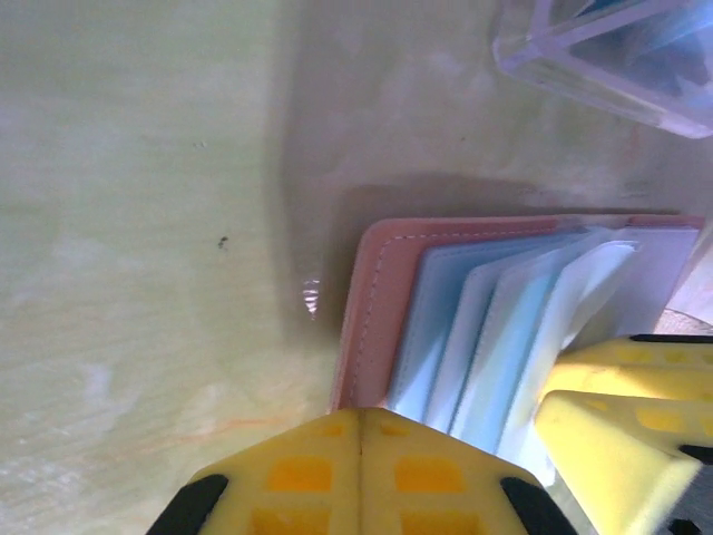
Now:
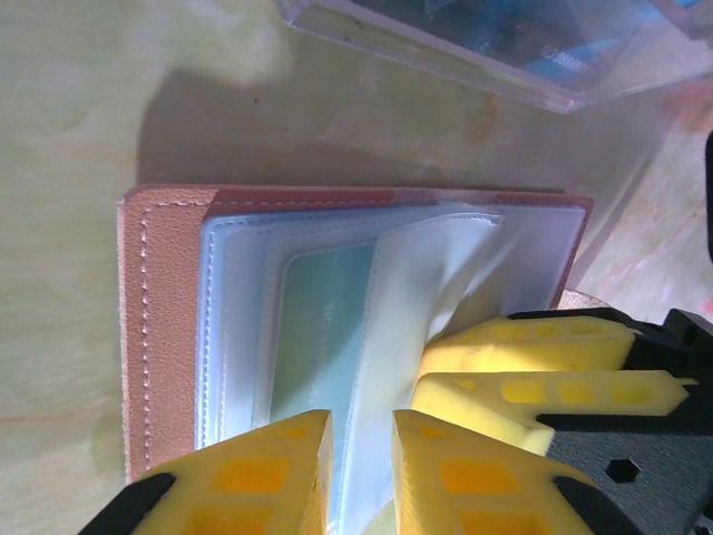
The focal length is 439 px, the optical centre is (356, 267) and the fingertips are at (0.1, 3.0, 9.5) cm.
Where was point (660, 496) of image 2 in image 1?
out of view
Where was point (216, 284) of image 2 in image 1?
[423, 307]
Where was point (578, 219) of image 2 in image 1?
[692, 239]
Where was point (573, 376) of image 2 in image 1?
[707, 406]
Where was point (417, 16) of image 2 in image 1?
[617, 64]
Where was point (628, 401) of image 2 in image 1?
out of view
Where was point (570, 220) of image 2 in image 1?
[685, 240]
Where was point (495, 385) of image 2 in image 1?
[629, 408]
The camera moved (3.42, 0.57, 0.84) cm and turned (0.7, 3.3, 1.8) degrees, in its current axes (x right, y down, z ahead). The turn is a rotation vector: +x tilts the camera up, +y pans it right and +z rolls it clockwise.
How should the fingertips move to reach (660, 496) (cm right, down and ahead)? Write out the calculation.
Same point in image 1: out of view, so can't triangulate
Depth ≈ 9.0 cm
Right of the camera = (x - centre x) × depth / focal length = (660 - 356) × 9.0 / 439 = 6.2 cm
Down from the camera = (y - centre y) × depth / focal length = (496 - 267) × 9.0 / 439 = 4.7 cm
Offset = (right, down, depth) - fingertips = (6.2, 4.7, 9.0) - (0.1, 3.0, 9.5) = (6.1, 1.7, -0.5) cm
Between the fingers? no
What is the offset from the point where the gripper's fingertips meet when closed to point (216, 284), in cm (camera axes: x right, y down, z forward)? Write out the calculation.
Same point in image 1: (423, 307)
Lens distortion: small
With the camera's turn undone = (423, 307) rotated by (-0.7, -3.3, -1.8) degrees = (399, 310)
Disparity in x = 399 - 216 = 183 px
Pixels from centre = 399 - 356 = 43 px
Depth = (focal length × move right - pixels from centre × move ahead) / disparity = (439 × 3.42 - 43 × 0.84) / 183 = (1501.38 - 36.12) / 183 = 1465.26 / 183 = 8.0 cm
Right of the camera = (x - centre x) × depth / focal length = (216 - 356) × 8.0 / 439 = -2.6 cm
Down from the camera = (y - centre y) × depth / focal length = (284 - 267) × 8.0 / 439 = 0.3 cm
Offset = (right, down, depth) - fingertips = (-2.6, 0.3, 8.0) - (0.1, 3.0, 9.5) = (-2.7, -2.7, -1.5) cm
Between the fingers? no
